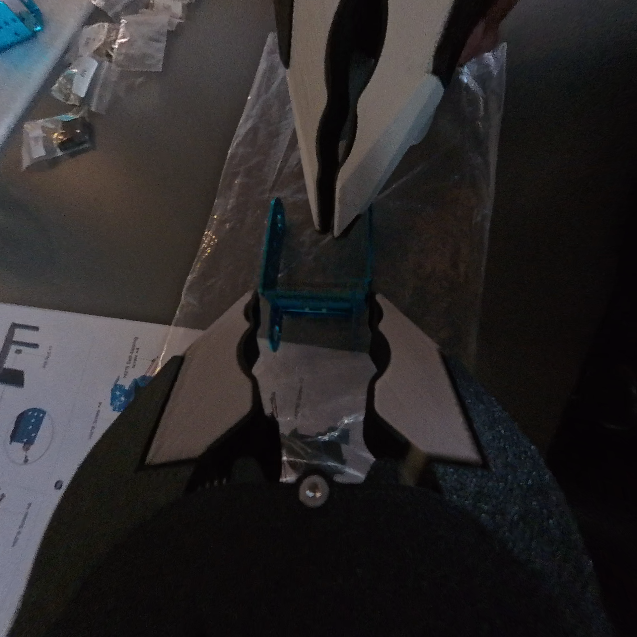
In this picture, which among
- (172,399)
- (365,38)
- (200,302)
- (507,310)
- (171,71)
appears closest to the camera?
(172,399)

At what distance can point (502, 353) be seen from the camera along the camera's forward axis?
0.14m

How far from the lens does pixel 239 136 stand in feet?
0.64

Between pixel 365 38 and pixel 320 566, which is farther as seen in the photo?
pixel 365 38

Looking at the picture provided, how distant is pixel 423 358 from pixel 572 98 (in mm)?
211

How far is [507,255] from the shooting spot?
0.503 ft

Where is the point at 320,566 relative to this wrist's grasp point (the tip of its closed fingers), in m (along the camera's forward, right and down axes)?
(-0.110, 0.000, 0.054)

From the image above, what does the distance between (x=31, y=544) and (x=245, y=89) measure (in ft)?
1.06

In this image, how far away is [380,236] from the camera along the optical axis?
165 millimetres

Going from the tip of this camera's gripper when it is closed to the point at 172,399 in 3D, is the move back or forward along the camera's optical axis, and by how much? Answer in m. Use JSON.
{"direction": "back", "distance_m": 0.078}

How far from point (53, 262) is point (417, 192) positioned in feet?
0.84

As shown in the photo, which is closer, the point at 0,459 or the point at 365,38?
the point at 365,38

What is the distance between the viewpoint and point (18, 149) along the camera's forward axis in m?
0.22

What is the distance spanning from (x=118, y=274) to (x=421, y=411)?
206 millimetres

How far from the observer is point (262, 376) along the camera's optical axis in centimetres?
15.6

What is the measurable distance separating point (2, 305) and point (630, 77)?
441mm

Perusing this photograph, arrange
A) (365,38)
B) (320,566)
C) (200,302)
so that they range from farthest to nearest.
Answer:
(200,302) → (365,38) → (320,566)

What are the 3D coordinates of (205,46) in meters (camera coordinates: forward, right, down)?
(0.216, -0.091, -0.220)

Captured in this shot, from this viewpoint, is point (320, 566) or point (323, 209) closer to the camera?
point (320, 566)

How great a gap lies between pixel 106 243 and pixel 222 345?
0.535 feet

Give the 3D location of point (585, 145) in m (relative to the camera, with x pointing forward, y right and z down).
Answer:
(0.160, 0.160, -0.104)

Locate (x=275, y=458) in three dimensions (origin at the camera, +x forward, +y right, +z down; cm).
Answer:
(14.6, -2.3, 7.6)

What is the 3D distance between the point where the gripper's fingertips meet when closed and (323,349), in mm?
33

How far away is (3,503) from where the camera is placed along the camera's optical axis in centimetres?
15.8

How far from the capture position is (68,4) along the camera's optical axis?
0.24 m

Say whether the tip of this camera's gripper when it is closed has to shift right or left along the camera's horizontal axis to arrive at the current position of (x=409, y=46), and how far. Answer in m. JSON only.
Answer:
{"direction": "right", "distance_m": 0.029}

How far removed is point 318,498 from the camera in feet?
0.17
